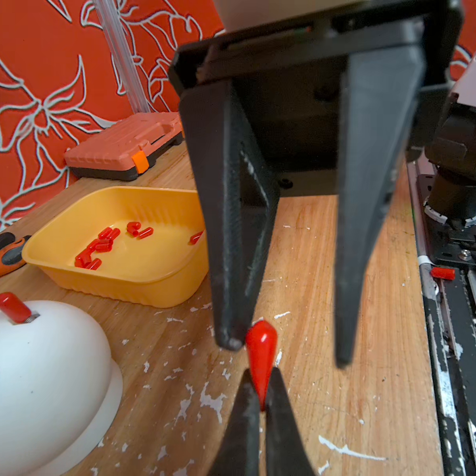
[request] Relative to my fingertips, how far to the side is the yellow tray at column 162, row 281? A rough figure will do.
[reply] Left: 105 millimeters.
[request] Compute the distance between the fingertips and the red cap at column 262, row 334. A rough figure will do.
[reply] Roughly 21 millimeters.
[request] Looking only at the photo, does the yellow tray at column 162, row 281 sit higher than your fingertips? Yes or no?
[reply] Yes.
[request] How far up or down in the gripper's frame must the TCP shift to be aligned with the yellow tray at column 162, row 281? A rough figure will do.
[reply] Down: 87 millimeters.
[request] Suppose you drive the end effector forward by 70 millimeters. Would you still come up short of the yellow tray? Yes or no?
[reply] Yes.
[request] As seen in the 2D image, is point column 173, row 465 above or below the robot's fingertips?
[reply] Below.
